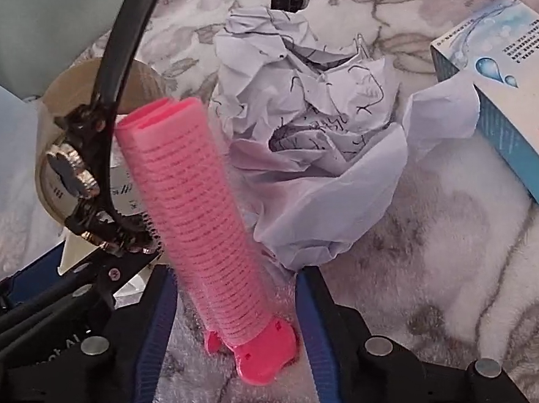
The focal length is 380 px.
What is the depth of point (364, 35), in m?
0.174
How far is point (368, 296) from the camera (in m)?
0.125
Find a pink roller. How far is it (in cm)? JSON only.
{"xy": [175, 165], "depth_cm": 8.3}
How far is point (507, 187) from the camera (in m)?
0.107
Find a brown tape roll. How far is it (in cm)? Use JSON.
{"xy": [70, 91], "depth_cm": 17.0}
